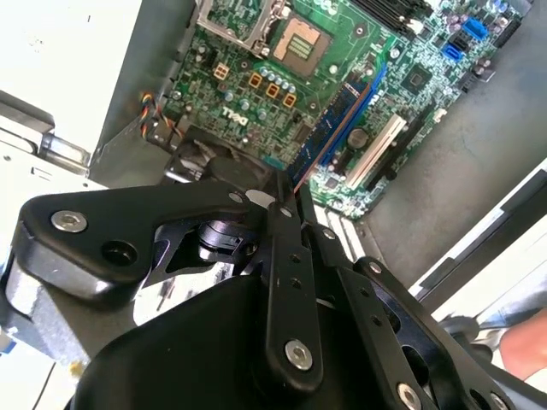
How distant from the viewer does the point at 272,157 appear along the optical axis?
1.164 feet

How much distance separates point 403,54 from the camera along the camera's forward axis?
30.7 cm

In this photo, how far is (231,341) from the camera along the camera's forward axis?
68 mm

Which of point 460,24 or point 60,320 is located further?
point 460,24

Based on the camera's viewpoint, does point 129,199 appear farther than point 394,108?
No

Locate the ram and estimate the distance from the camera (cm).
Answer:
[338,124], 13.9 cm

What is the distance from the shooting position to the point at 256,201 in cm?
12.9

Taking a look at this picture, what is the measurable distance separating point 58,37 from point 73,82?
2.2 centimetres

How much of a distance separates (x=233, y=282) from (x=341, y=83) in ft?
0.92

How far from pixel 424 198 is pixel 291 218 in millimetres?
238

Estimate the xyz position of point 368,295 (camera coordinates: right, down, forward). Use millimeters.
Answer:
(26, 25, 91)

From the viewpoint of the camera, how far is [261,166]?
289mm

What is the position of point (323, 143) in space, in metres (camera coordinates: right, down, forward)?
(0.022, -0.026, 0.143)

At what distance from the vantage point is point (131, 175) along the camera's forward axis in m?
0.23

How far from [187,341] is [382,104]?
1.046 ft

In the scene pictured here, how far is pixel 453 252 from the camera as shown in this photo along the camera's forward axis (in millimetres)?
234

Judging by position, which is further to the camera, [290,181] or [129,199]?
[290,181]

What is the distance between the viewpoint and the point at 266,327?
0.07 meters
